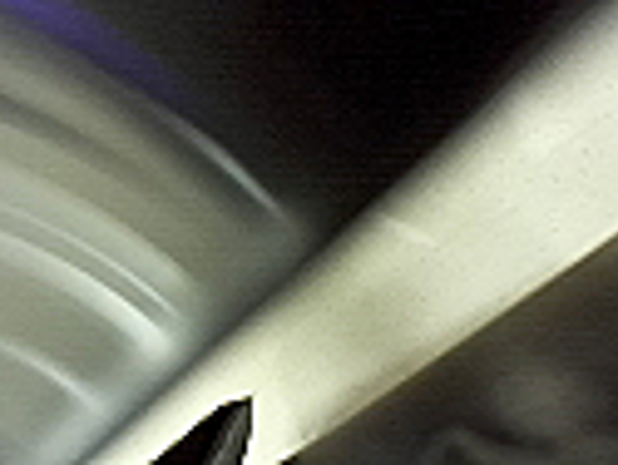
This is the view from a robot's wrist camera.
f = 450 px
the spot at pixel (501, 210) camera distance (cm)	67.0
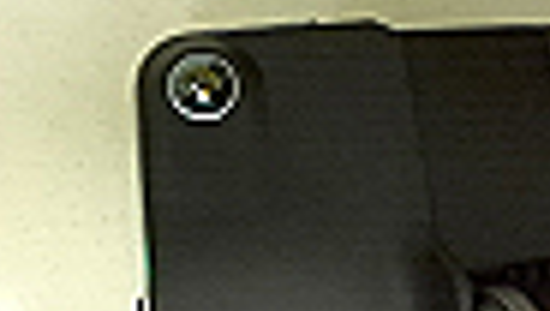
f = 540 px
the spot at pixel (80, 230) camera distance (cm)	70.3
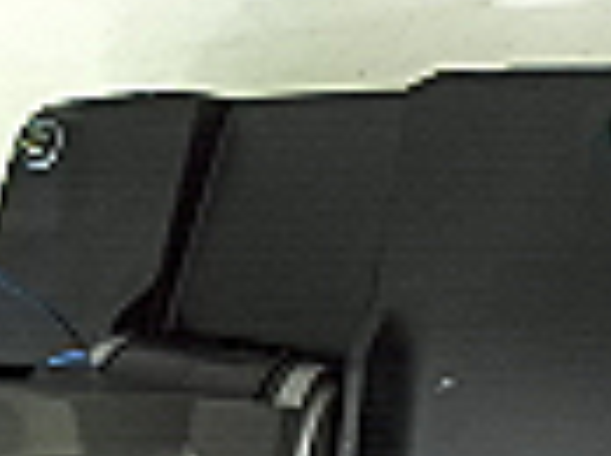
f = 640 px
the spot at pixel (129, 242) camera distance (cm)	55.9
